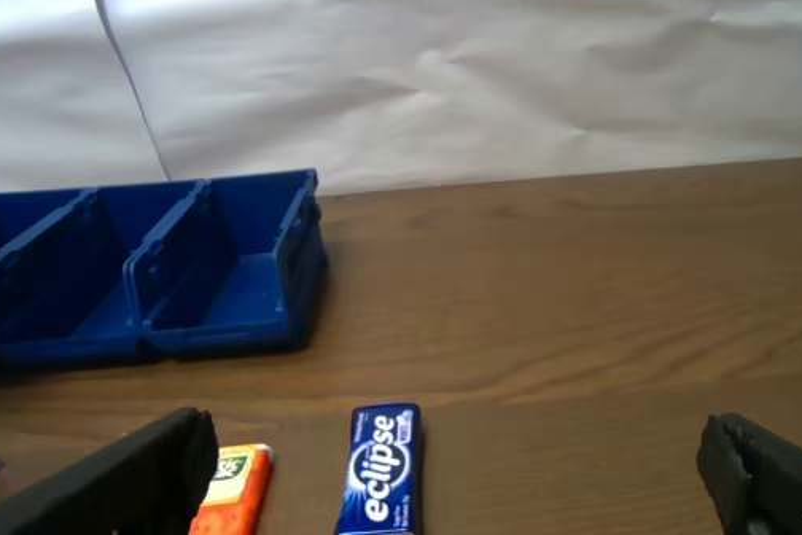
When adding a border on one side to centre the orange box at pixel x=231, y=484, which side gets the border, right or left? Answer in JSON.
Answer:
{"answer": "left"}
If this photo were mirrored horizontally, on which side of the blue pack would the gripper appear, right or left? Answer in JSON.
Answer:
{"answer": "left"}
